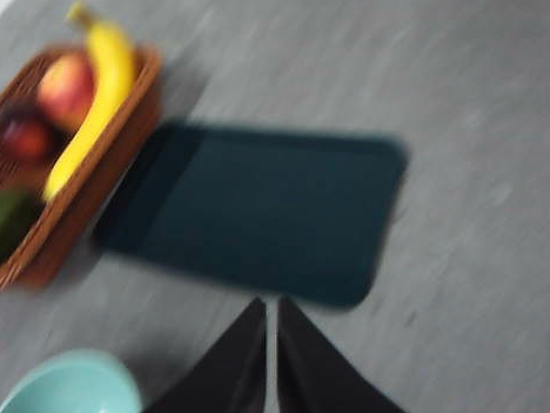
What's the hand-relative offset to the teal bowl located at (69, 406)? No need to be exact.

6 inches to the left, 9 inches down and 8 inches forward.

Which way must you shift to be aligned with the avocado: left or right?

Left.

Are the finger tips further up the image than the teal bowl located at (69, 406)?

Yes.

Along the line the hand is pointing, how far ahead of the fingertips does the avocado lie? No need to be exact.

About 13 inches.

